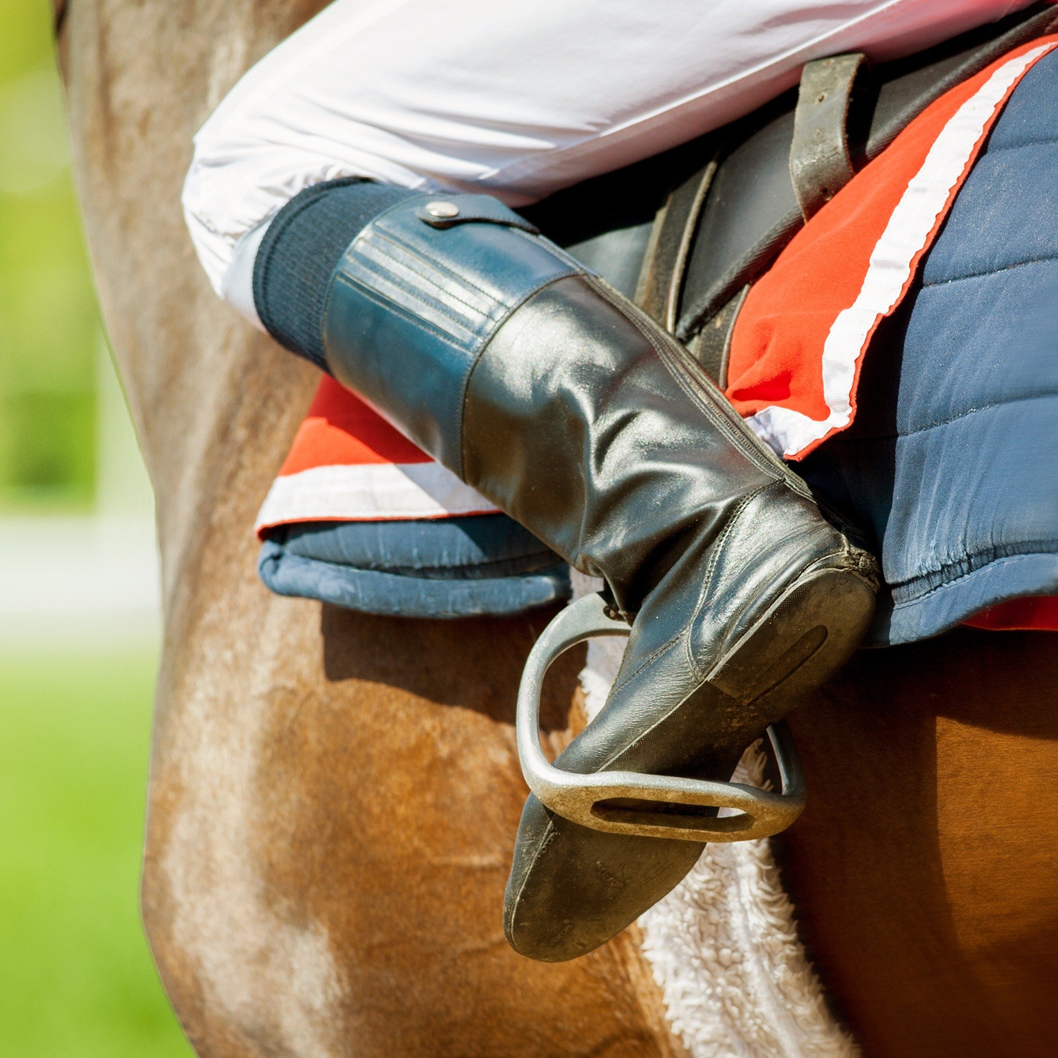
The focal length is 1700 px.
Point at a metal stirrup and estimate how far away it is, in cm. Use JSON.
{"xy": [636, 783], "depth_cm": 88.4}
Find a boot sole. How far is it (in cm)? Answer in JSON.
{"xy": [737, 710], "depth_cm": 88.6}
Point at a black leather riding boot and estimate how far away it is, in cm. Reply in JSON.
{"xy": [596, 507], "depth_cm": 91.9}
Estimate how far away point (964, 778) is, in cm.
87.9
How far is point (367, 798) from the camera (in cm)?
114.8
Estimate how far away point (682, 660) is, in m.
0.88
